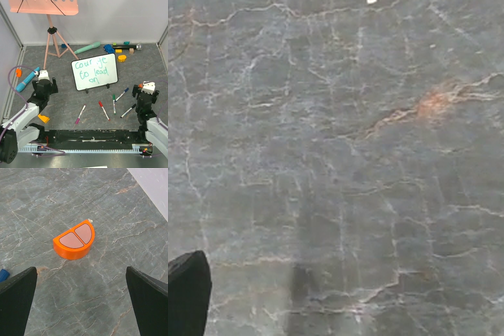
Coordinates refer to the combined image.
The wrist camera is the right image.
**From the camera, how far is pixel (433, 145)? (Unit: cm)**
Roughly 23.5 cm from the viewpoint.

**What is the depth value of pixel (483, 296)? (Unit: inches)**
Estimated at 8.6 in.

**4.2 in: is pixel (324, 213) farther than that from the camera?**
yes

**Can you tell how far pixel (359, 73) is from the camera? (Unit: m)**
The depth is 0.245 m.

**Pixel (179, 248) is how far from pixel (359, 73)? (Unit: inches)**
Around 4.2 in.

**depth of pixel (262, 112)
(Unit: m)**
Its depth is about 0.246 m.

